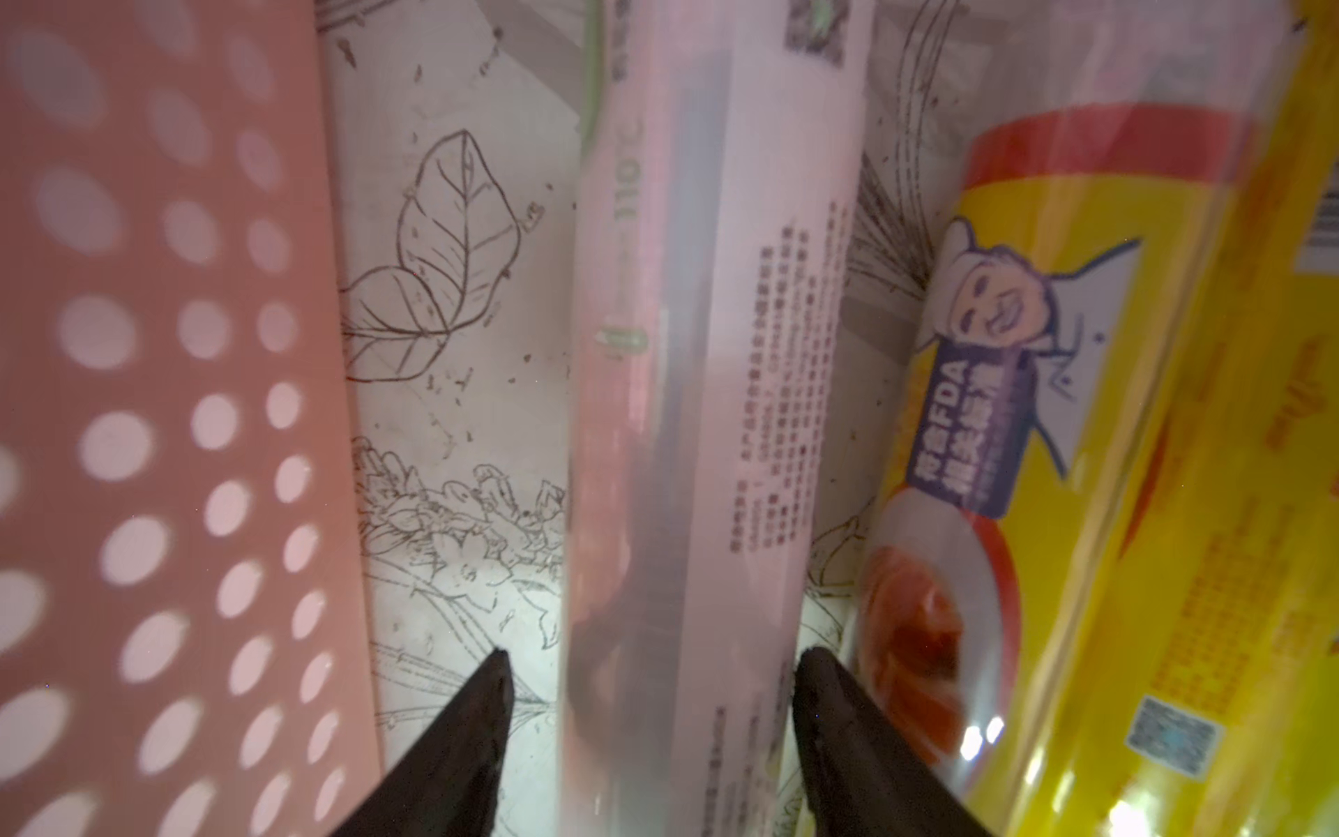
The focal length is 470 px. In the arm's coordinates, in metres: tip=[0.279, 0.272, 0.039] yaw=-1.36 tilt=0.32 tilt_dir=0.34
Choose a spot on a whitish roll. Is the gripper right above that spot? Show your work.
Whitish roll: at (710, 363)
Going straight down, the gripper lands at: (661, 678)
Error right in the image ~ 0.008 m
Error up in the image ~ 0.060 m
Image right, in the arm's axes = (cos(yaw), sin(yaw)) = (cos(-1.36), sin(-1.36)) = (0.209, -0.978)
Image up, in the arm's axes = (-sin(yaw), cos(yaw)) = (0.978, 0.209)
Move = error right * image right + error up * image up = 0.008 * (0.209, -0.978) + 0.060 * (0.978, 0.209) = (0.060, 0.005) m
Goal = tip + move = (0.279, 0.272) + (0.060, 0.005) = (0.339, 0.277) m
Distance to move = sqrt(0.060**2 + 0.005**2) = 0.060 m
Lined up (within 0.02 m)? 0.060 >= 0.02, so no
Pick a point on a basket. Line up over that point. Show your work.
Basket: at (146, 363)
Going straight down, the gripper lands at: (661, 678)
Error right in the image ~ -0.075 m
Error up in the image ~ 0.059 m
Image right, in the arm's axes = (cos(yaw), sin(yaw)) = (cos(-1.36), sin(-1.36)) = (0.209, -0.978)
Image up, in the arm's axes = (-sin(yaw), cos(yaw)) = (0.978, 0.209)
Move = error right * image right + error up * image up = -0.075 * (0.209, -0.978) + 0.059 * (0.978, 0.209) = (0.042, 0.086) m
Goal = tip + move = (0.279, 0.272) + (0.042, 0.086) = (0.321, 0.358) m
Distance to move = sqrt(0.042**2 + 0.086**2) = 0.096 m
Lined up before moving (within 0.02 m)? 0.096 >= 0.02, so no
